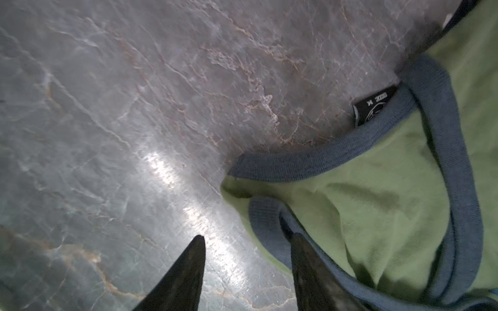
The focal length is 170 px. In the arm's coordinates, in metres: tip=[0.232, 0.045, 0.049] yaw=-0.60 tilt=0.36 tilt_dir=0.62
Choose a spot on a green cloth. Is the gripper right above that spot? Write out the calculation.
Green cloth: at (371, 210)
Where the gripper would land: (239, 212)
Offset right in the image: about 0.110 m
Offset up in the image: about -0.003 m
Image right, in the arm's axes = (cos(yaw), sin(yaw)) = (cos(-0.60), sin(-0.60)) = (0.825, -0.565)
Image up, in the arm's axes = (-sin(yaw), cos(yaw)) = (0.565, 0.825)
Move = offset right * image right + offset up * image up = 0.110 * (0.825, -0.565) + (-0.003) * (0.565, 0.825) = (0.089, -0.065) m
Target = tip + move = (0.232, 0.045) + (0.089, -0.065) = (0.321, -0.020) m
Distance to move = sqrt(0.089^2 + (-0.065)^2) = 0.110 m
Lined up (within 0.02 m)? 0.110 >= 0.02, so no
